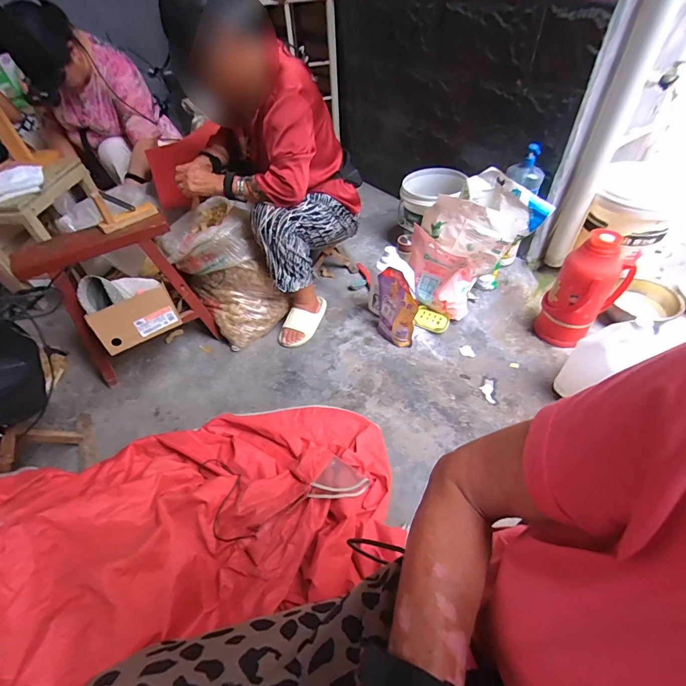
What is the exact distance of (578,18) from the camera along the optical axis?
3.166 feet

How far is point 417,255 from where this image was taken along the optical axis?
1287mm

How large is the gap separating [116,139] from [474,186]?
4.711 feet

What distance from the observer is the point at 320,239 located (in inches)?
47.92

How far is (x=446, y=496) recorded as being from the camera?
31.3 centimetres

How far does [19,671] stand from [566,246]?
1.95 metres

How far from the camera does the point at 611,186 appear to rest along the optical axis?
154.5 cm

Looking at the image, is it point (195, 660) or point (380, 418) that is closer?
point (195, 660)

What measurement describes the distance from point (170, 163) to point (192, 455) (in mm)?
1055

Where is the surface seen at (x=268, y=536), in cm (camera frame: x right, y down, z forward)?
(-16.4, 42.6, 80.4)

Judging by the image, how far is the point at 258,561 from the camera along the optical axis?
0.78 m

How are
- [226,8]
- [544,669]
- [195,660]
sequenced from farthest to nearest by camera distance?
1. [226,8]
2. [195,660]
3. [544,669]

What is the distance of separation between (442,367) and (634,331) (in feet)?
1.76

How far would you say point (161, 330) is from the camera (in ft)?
3.56

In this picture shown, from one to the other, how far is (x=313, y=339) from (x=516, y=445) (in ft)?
3.43

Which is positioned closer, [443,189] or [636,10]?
[636,10]

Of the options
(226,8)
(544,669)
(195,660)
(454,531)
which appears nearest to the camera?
(544,669)

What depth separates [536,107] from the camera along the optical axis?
1.17 meters

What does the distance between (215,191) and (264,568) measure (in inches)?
38.03

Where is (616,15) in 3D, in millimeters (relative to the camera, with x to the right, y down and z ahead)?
(699, -837, 937)

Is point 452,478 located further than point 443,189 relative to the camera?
No

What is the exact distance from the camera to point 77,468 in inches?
41.30

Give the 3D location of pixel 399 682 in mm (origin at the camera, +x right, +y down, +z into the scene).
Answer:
(37, 220, 237)
